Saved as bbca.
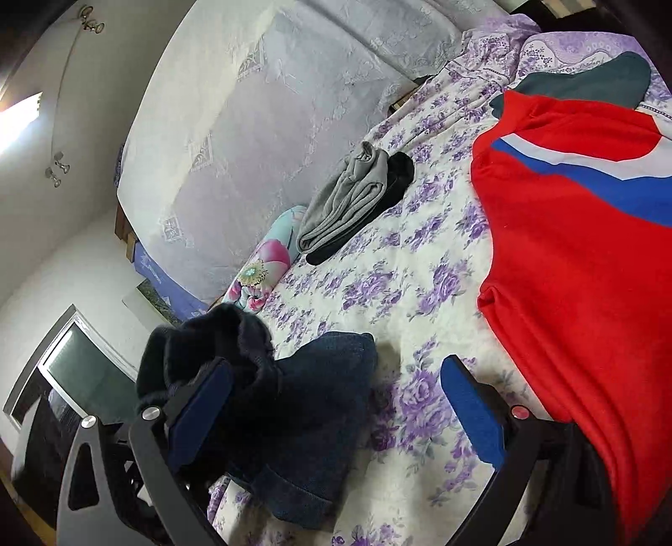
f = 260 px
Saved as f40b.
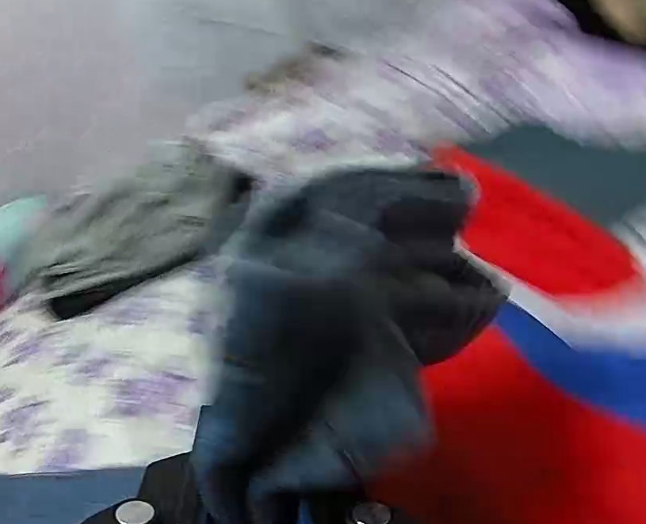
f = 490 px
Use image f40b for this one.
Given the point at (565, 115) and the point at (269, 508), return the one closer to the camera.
It looks like the point at (269, 508) is nearer.
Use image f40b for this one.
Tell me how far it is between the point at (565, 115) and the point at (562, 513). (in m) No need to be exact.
Looks like 0.50 meters.
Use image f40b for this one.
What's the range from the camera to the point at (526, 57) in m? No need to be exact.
Its depth is about 0.61 meters.
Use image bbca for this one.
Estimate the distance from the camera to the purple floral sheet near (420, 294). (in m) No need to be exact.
That's 0.20 meters.
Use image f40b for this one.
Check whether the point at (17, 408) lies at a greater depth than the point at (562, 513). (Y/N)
Y.
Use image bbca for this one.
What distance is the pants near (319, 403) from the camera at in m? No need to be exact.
The camera is 0.15 meters from the pants near (319, 403).
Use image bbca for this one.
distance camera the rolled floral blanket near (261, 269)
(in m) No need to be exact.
0.69 meters from the camera.
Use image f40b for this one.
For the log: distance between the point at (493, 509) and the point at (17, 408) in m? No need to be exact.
Looks like 0.38 meters.
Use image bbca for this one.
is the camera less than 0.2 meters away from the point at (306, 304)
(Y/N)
N.
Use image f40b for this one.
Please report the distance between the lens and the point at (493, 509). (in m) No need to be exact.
That's 0.14 meters.
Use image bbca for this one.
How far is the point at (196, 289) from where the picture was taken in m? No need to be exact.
That's 1.33 meters.
